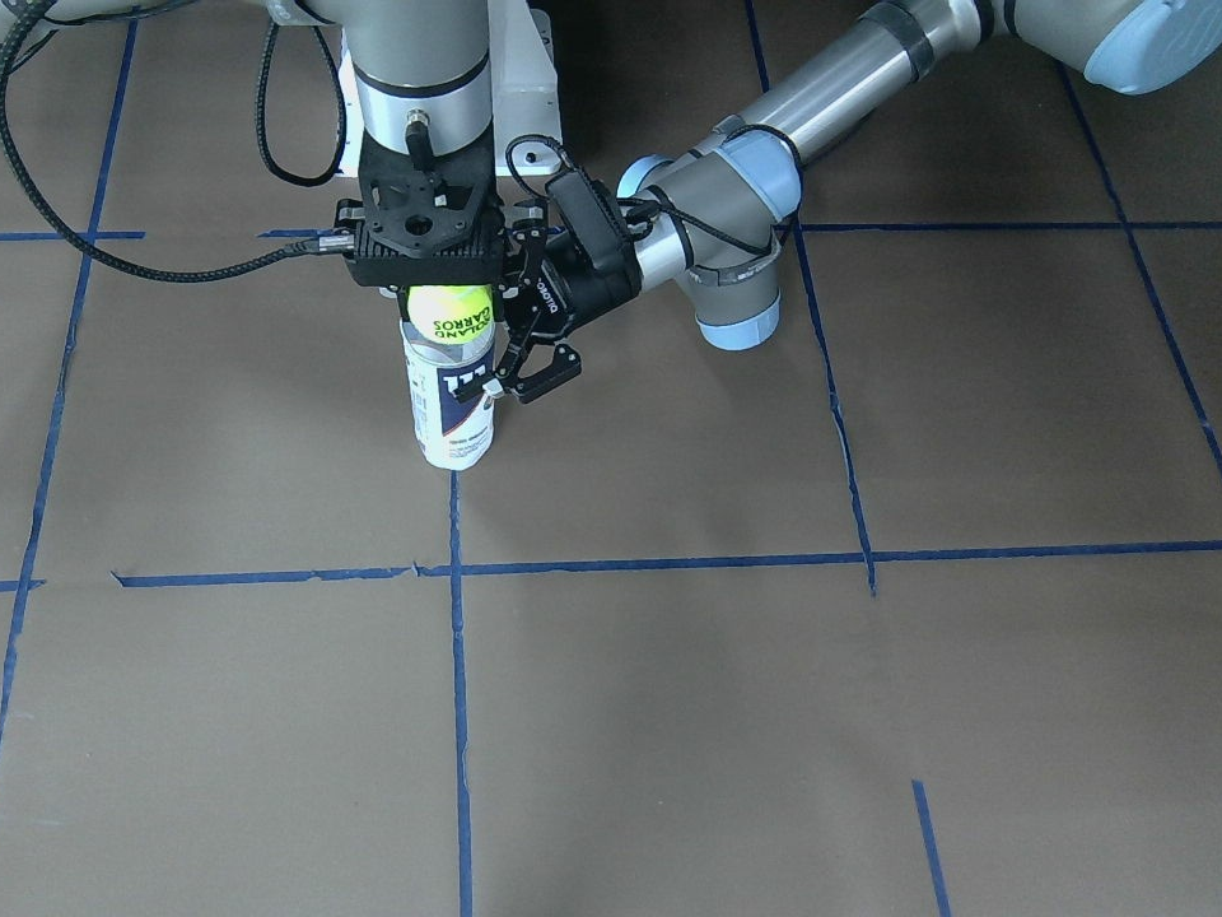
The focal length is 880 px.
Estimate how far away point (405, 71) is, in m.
0.443
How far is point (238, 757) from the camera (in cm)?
76.0
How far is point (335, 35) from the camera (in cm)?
110.9
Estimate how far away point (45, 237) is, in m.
0.970
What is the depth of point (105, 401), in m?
0.889
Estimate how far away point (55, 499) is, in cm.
84.7
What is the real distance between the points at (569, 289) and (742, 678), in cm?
39.1
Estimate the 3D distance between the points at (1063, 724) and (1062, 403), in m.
0.342
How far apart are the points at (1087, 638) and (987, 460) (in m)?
0.194
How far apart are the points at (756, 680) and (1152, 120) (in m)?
0.921
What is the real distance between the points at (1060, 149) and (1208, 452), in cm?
41.7
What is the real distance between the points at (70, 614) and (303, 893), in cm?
32.8
